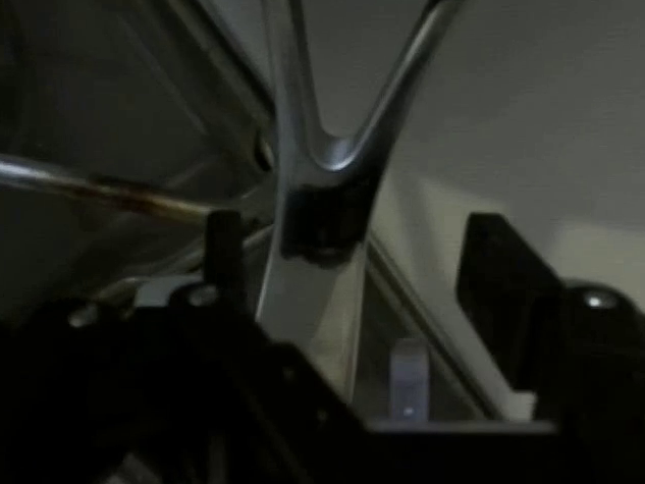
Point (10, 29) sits 0.212 m from the camera.
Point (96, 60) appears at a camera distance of 0.216 m.
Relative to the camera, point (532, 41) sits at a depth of 0.200 m.
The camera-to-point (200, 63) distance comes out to 0.205 m.
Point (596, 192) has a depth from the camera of 0.218 m.
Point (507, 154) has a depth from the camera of 0.214 m.
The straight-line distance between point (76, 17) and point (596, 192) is 0.154 m.
